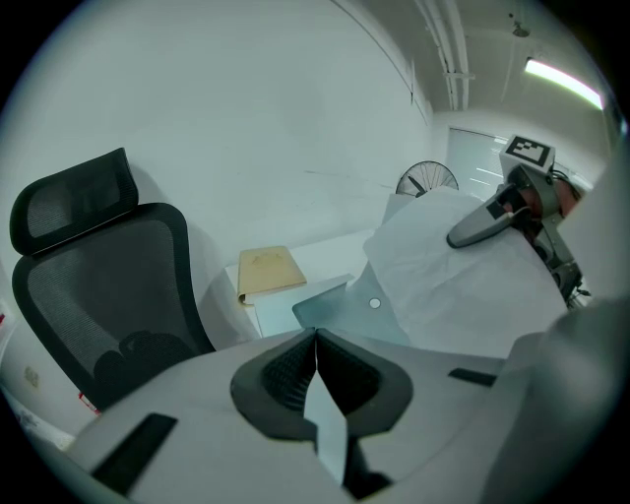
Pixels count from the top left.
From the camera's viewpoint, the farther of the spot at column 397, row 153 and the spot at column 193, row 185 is the spot at column 397, row 153.
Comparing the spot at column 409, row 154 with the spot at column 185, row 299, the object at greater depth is the spot at column 409, row 154.
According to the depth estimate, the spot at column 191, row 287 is 31.2 centimeters from the camera.
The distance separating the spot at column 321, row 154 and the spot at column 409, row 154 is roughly 139.5 centimeters.
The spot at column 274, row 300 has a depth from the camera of 27.3 centimeters.
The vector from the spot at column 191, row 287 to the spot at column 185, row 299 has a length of 3.5 centimeters.
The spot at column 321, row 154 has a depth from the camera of 58.5 centimeters.
